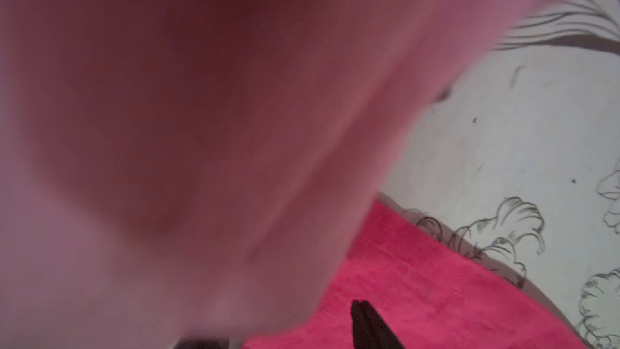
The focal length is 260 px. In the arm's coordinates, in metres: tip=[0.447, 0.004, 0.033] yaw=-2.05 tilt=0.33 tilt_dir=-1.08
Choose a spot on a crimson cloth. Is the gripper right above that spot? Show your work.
Crimson cloth: at (487, 343)
Spot straight below the gripper: (286, 284)
Offset right in the image ≈ 0.102 m
Offset up in the image ≈ -0.042 m
Image right, in the arm's axes = (cos(yaw), sin(yaw)) = (cos(-2.05), sin(-2.05)) = (-0.461, -0.887)
Image up, in the arm's axes = (-sin(yaw), cos(yaw)) = (0.887, -0.461)
Move = offset right · image right + offset up · image up = 0.102 · (-0.461, -0.887) + (-0.042) · (0.887, -0.461) = (-0.084, -0.071) m
Target = tip + move = (0.447, 0.004) + (-0.084, -0.071) = (0.363, -0.067) m
Length of the move = √((-0.084)² + (-0.071)²) = 0.110 m
Lined up (within 0.02 m)? 0.110 ≥ 0.02, so no
